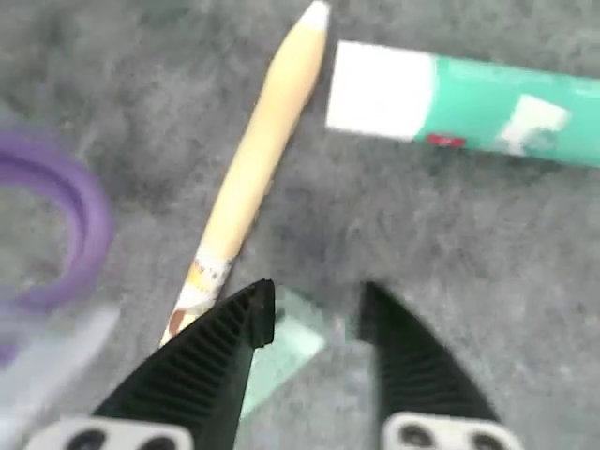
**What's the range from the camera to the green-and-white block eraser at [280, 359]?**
Approx. 14.5 cm.

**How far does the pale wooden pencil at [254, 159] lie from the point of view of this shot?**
Approx. 11.4 cm.

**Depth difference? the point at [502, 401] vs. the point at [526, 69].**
Approx. 3.7 cm.

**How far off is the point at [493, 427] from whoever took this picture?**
Approx. 7.6 cm.

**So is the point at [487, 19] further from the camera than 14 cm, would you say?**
No.

